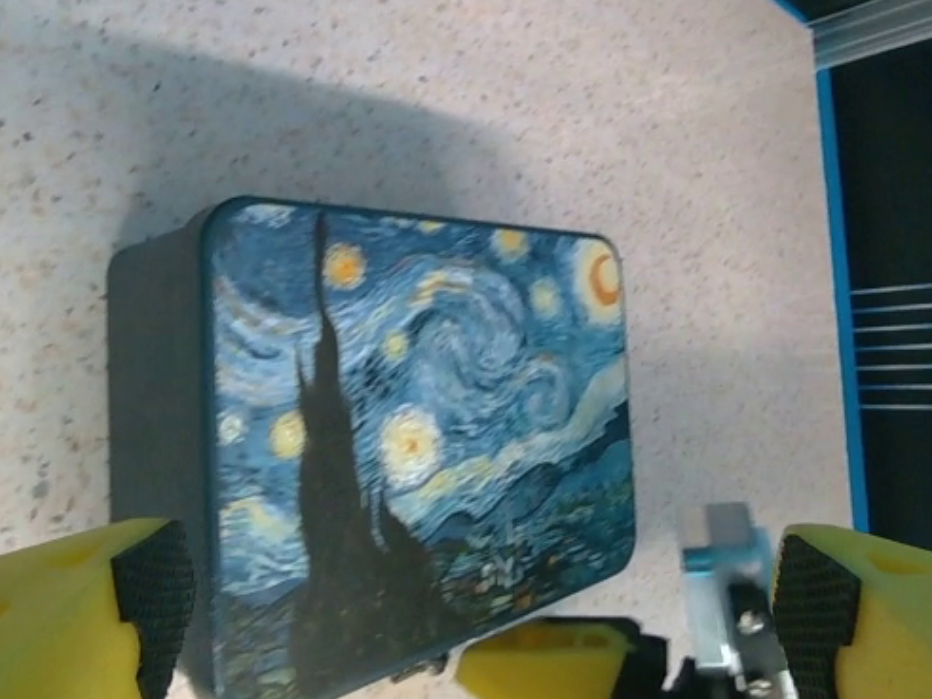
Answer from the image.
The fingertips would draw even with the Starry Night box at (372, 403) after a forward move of 4 inches.
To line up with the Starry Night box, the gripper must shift left.
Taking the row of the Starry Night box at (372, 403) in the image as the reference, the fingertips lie below it.
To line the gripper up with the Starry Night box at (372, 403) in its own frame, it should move 1 inch to the left and 2 inches down.
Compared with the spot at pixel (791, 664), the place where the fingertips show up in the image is higher.
